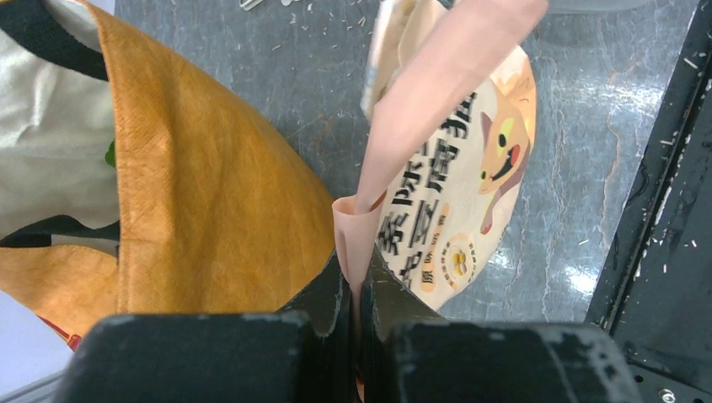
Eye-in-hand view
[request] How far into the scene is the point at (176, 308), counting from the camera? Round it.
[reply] 16 cm.
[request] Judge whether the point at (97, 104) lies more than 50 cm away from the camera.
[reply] Nope.
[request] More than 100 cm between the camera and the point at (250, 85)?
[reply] Nope.
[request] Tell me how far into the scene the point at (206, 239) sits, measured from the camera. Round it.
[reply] 19 cm.
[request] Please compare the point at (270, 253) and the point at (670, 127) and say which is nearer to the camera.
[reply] The point at (270, 253).
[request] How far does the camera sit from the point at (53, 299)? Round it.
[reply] 31 cm.
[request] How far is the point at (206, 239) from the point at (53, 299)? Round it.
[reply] 23 cm.
